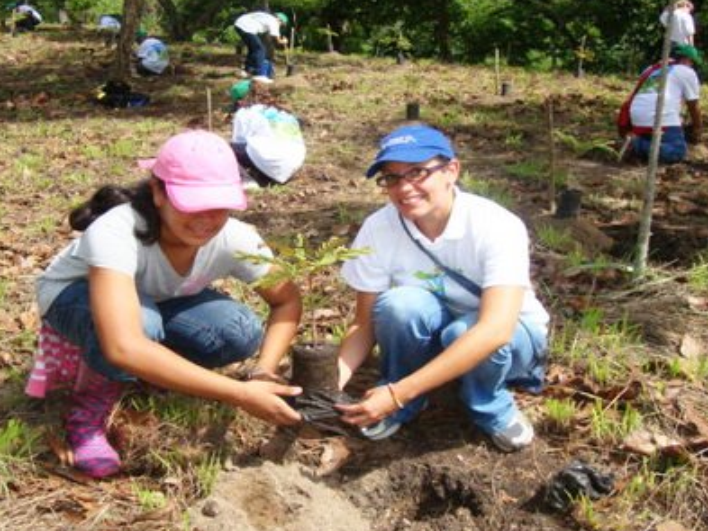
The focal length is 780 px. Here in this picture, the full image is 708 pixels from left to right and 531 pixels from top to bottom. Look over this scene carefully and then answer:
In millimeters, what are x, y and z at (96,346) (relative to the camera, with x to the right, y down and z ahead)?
(-847, 266, 2531)

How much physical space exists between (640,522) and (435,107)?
25.1ft

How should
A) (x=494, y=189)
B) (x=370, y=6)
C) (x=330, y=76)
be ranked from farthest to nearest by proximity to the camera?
(x=370, y=6) > (x=330, y=76) > (x=494, y=189)

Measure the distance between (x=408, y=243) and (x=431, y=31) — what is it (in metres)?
17.3

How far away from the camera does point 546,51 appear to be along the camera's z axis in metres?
17.3

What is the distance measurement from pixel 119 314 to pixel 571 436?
5.38 ft

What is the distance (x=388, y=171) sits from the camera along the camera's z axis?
2473 mm

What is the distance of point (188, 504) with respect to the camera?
246 centimetres

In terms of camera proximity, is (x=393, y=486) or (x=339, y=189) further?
(x=339, y=189)

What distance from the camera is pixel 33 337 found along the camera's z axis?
11.7ft

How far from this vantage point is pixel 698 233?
15.7 ft

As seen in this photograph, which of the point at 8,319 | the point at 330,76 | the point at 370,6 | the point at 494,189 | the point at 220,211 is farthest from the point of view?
the point at 370,6

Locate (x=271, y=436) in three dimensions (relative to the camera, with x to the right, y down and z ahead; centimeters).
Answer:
(-30, 62, 282)

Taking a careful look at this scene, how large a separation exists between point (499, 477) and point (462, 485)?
15 cm

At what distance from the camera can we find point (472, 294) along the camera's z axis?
2.65 meters

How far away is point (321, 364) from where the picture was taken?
2.41m

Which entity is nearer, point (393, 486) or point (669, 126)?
point (393, 486)

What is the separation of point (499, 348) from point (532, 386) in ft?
1.71

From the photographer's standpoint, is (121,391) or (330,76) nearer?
(121,391)

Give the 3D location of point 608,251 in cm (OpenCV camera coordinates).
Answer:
(152, -9, 473)

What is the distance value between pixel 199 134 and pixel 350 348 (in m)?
0.91

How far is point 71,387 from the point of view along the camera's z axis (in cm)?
298

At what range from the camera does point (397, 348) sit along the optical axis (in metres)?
2.64
